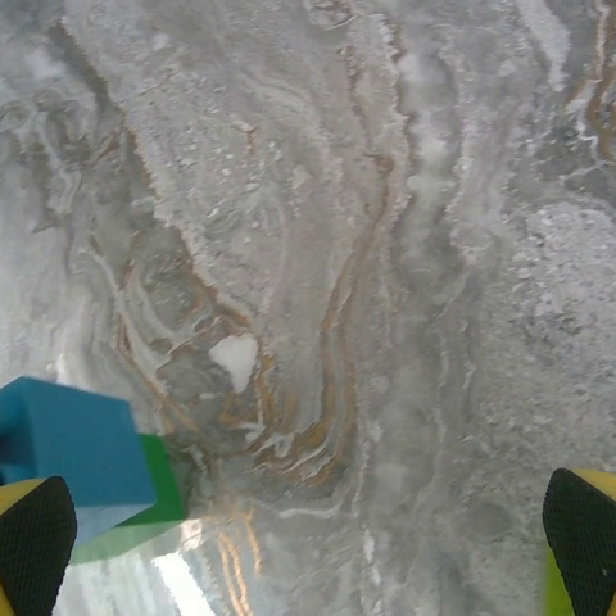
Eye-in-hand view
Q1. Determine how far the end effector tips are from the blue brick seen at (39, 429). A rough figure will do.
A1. Close to 76 millimetres.

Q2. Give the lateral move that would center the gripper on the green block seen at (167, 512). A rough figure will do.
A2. 45 millimetres to the left or so.

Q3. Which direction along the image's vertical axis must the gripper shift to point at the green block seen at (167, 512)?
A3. Down in the wrist-cam view.

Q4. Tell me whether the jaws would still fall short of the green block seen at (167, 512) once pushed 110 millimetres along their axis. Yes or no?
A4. no

